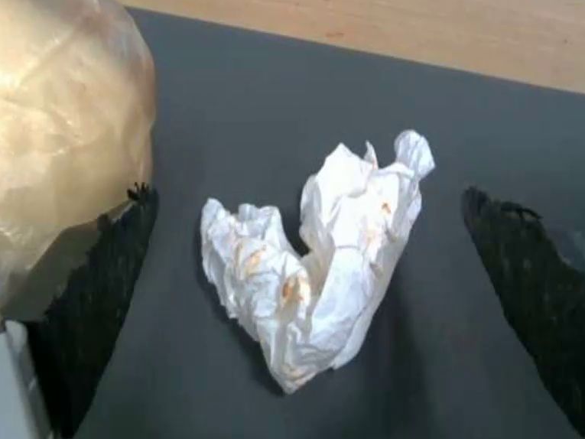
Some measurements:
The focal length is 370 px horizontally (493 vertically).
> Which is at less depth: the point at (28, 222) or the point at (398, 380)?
The point at (28, 222)
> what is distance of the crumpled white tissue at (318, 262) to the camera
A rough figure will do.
10 centimetres
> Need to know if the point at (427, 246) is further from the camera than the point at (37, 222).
Yes
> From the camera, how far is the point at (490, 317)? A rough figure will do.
13 centimetres
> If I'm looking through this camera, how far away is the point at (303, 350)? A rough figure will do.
9 centimetres
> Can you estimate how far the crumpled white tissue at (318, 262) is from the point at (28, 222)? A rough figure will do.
7 centimetres
